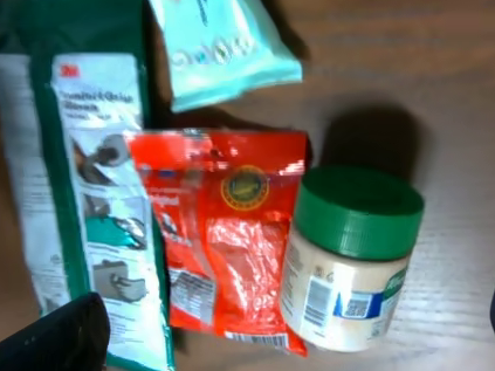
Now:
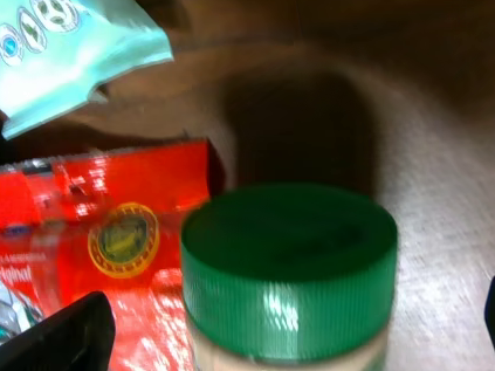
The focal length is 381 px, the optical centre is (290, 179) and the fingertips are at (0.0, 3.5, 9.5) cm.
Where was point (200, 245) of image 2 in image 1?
[312, 184]
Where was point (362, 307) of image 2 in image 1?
[397, 237]
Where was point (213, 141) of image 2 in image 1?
[310, 134]
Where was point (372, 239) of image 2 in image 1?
[407, 203]
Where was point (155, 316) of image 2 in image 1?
[258, 239]
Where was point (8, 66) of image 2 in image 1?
[194, 68]
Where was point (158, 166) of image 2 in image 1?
[272, 145]
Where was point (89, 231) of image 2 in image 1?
[222, 179]
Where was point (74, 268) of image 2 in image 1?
[209, 201]
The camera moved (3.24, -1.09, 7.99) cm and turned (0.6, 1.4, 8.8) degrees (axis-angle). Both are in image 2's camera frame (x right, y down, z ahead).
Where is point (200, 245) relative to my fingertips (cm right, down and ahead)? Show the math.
Match in image 1: (312, 184)
Lens distortion: small
Without the rotation = (312, 184) rotated by (-0.6, -1.4, -8.8) degrees = (304, 185)
Shift in x = 304 − 200 = 104 px
Pixels from centre = 304 − 290 = 14 px
Depth = (focal length × move right − pixels from centre × move ahead) / shift = (381 × 3.24 − 14 × 7.99) / 104 = (1234.44 − 111.86) / 104 = 1122.58 / 104 = 10.8 cm
Right of the camera = (x − centre x) × depth / focal length = (200 − 290) × 10.8 / 381 = -2.6 cm
Down from the camera = (y − centre y) × depth / focal length = (245 − 179) × 10.8 / 381 = 1.9 cm
From the fingertips = (right, down, depth) − fingertips = (-2.6, 1.9, 10.8) − (0.0, 3.5, 9.5) = (-2.6, -1.6, 1.3) cm
Is that point where the fingertips would close? no
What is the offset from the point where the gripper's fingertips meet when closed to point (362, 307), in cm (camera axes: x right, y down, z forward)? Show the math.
Match in image 1: (397, 237)
Lens distortion: small
Without the rotation = (397, 237) rotated by (-0.6, -1.4, -8.8) degrees = (395, 224)
Shift in y = 224 − 307 = -83 px
Pixels from centre = 224 − 179 = 45 px
Depth = (focal length × move down − pixels from centre × move ahead) / shift = (381 × (-1.09) − 45 × 7.99) / (-83) = (-415.29 − 359.55) / (-83) = -774.84 / (-83) = 9.3 cm
Right of the camera = (x − centre x) × depth / focal length = (362 − 290) × 9.3 / 381 = 1.8 cm
Down from the camera = (y − centre y) × depth / focal length = (307 − 179) × 9.3 / 381 = 3.1 cm
From the fingertips = (right, down, depth) − fingertips = (1.8, 3.1, 9.3) − (0.0, 3.5, 9.5) = (1.8, -0.4, -0.2) cm
Is that point where the fingertips would close? yes
